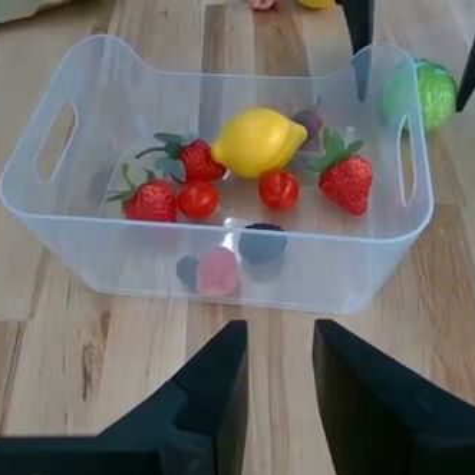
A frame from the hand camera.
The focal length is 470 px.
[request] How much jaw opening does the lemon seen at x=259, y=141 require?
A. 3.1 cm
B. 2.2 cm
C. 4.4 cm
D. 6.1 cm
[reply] C
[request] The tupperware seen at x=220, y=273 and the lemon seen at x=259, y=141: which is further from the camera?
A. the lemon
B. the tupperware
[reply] A
